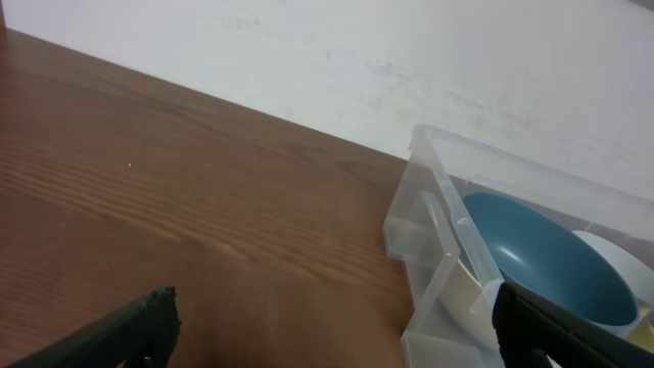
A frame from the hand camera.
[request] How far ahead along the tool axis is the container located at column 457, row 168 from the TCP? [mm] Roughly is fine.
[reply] Roughly 302 mm ahead of the tips.
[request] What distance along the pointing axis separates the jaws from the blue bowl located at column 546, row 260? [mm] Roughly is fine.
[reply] Around 219 mm forward.
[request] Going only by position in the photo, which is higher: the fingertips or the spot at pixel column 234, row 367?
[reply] In the photo, the fingertips appear higher than the spot at pixel column 234, row 367.
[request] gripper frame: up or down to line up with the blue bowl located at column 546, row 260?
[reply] It's down.
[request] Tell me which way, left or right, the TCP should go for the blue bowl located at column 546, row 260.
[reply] For the blue bowl located at column 546, row 260, it's right.
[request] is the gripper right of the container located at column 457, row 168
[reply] No.
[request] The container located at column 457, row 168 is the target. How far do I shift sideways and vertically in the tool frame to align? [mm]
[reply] Move 156 mm right and 87 mm down.
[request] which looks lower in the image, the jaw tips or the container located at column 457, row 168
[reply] The jaw tips are lower in the image.
